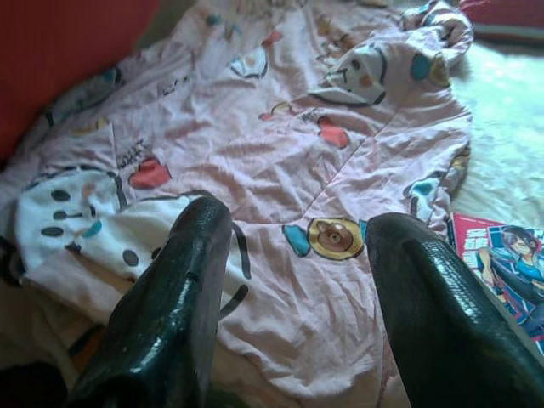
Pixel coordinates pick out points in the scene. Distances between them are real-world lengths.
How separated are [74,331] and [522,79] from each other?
3.784 ft

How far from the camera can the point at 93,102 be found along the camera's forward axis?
74.5cm

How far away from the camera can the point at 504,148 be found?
701mm

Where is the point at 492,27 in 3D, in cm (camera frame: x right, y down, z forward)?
(68.7, -56.7, 106.7)

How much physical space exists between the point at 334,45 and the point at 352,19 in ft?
0.751

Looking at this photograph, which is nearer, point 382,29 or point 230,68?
point 230,68

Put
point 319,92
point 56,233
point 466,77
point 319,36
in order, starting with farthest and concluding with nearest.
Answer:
point 319,36, point 466,77, point 319,92, point 56,233

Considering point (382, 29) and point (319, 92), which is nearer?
point (319, 92)

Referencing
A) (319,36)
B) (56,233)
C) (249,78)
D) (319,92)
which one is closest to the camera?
(56,233)

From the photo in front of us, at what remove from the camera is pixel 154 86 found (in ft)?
2.481

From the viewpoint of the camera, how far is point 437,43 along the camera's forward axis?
31.17 inches

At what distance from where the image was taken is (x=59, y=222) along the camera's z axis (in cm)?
47.5

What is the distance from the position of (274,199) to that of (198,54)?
0.558m

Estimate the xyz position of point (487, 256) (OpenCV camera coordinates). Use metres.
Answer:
(0.307, 0.073, 0.490)

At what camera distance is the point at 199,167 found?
0.529 meters

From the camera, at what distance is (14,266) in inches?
17.15

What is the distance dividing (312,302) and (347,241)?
106 millimetres

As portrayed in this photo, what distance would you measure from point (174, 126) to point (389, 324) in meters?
0.628

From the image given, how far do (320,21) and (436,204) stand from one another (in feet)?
2.720

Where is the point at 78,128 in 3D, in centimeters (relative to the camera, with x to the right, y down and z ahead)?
(-38.5, -15.1, 65.7)

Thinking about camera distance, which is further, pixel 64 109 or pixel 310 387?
pixel 64 109

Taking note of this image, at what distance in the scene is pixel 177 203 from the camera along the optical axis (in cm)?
45.6

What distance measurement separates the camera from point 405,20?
43.42 inches
